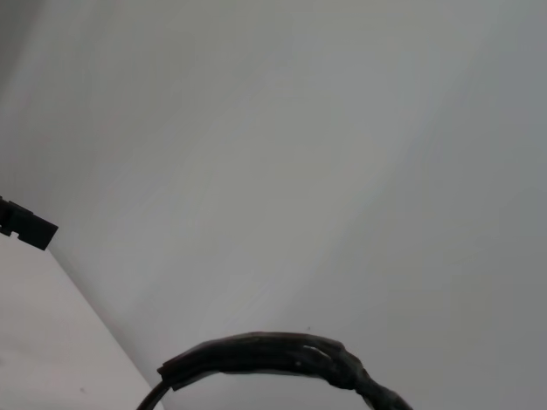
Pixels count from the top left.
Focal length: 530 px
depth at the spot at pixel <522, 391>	36.4 cm
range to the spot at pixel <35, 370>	48.1 cm
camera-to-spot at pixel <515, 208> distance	40.4 cm
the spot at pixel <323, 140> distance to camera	53.1 cm
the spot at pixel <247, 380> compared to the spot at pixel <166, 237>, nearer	the spot at pixel <247, 380>
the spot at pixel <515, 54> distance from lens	44.1 cm
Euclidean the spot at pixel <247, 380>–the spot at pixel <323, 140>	24.4 cm
